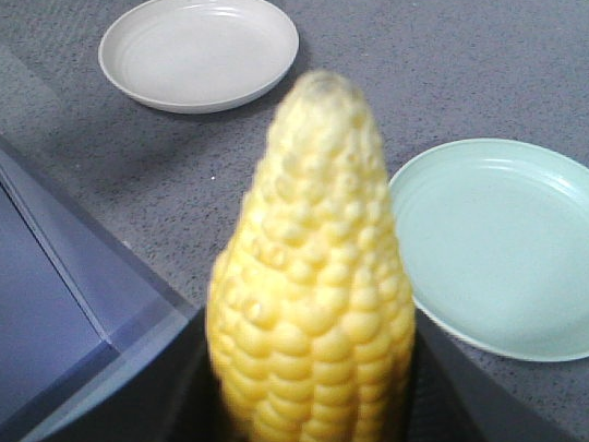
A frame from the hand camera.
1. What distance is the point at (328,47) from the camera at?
0.579 m.
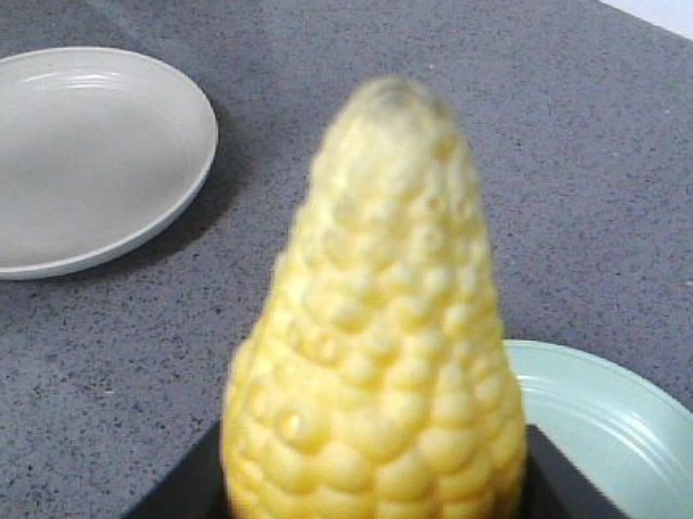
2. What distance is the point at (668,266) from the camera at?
0.438 m.
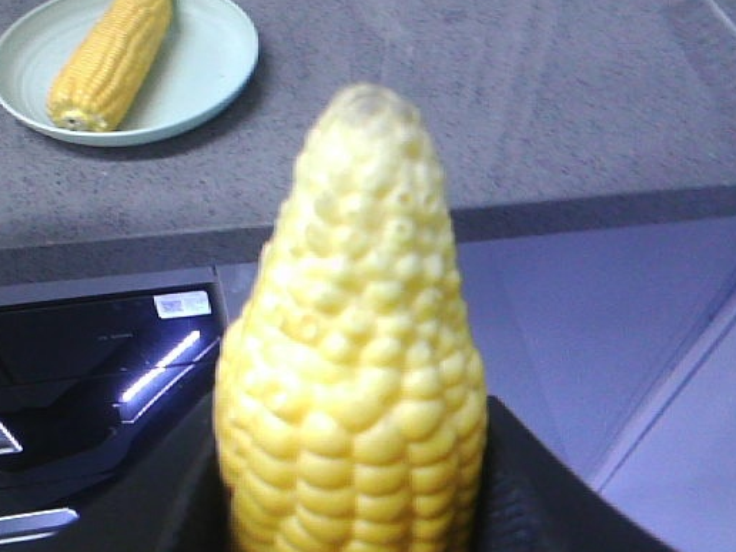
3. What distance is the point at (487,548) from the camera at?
0.100 m.
